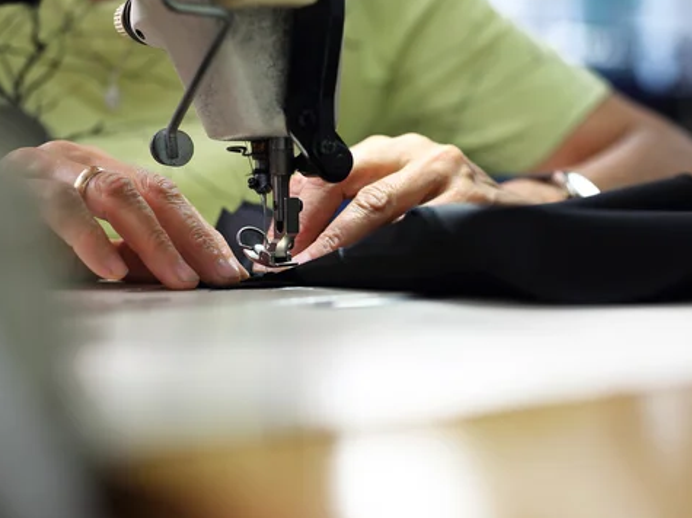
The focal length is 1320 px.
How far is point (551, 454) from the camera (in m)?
0.379
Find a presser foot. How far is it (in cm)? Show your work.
Pixel: (265, 248)
Edge pixels: (238, 236), (297, 264)
Apparent size = √((297 - 238)² + (264 - 236)²) = 65 px
Physical size ≈ 3.2 cm
Depth = focal length × physical size / apparent size = 1320 × 3.2 / 65 = 65.0 cm
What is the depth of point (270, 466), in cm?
36.2
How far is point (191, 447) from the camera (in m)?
0.363
